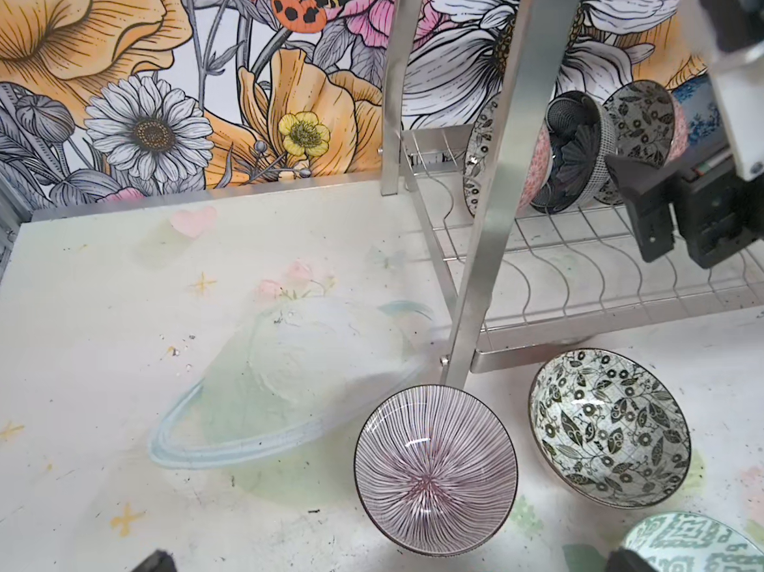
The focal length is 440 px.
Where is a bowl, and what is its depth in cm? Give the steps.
Position in the image: (607, 418)
Endpoints: (558, 474), (660, 382)
Size in the image = √((660 - 558)² + (474 - 382)²) = 137 px
True size ≈ 10.5 cm
Distance from the camera = focal length × true size / size in the image = 440 × 10.5 / 137 = 33.7 cm
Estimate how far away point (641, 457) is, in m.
0.347
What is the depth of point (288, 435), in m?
0.373
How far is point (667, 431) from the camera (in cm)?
33.5
